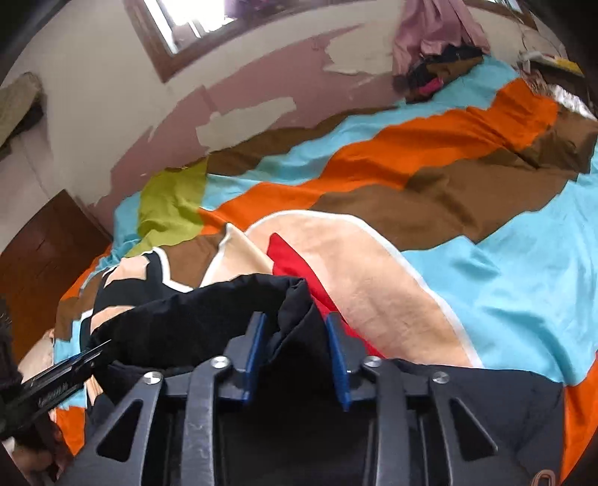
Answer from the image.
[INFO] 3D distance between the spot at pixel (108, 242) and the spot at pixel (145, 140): 66.3 cm
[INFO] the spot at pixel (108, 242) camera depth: 99.2 cm
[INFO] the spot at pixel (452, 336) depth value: 14.2 cm
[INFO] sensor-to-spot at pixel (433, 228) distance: 21.4 cm
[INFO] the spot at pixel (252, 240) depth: 31.4 cm
